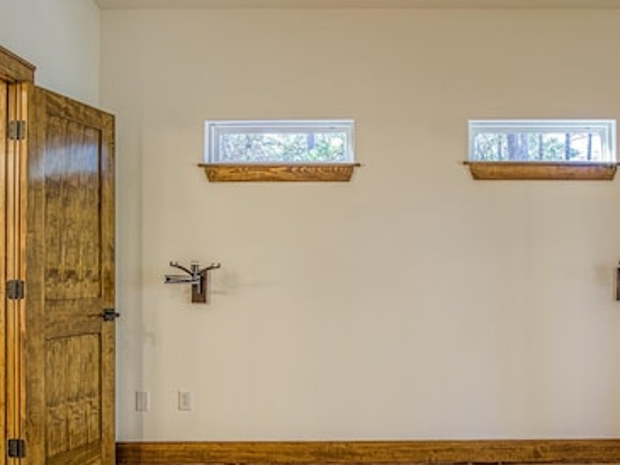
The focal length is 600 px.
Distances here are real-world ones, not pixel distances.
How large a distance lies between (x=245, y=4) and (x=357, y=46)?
71cm

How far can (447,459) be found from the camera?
11.3ft

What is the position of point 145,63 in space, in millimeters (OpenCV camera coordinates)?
(-974, -1017, 3894)

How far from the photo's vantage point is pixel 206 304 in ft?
12.3

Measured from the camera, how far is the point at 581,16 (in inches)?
139

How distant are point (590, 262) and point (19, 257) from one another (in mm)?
3063

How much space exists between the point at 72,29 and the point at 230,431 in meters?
2.48

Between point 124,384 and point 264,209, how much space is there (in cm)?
135

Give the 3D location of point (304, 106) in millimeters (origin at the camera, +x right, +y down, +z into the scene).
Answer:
(-17, -762, 3725)

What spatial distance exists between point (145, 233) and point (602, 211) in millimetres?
2777

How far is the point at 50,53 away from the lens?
3480mm

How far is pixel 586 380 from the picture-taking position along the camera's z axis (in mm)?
3387

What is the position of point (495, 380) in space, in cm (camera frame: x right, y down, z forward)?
(112, 90, 346)

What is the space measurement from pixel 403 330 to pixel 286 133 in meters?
1.42

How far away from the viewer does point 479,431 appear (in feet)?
11.3

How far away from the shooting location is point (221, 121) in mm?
3816

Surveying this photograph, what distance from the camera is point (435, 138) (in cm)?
361

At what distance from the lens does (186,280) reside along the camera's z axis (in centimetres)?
368
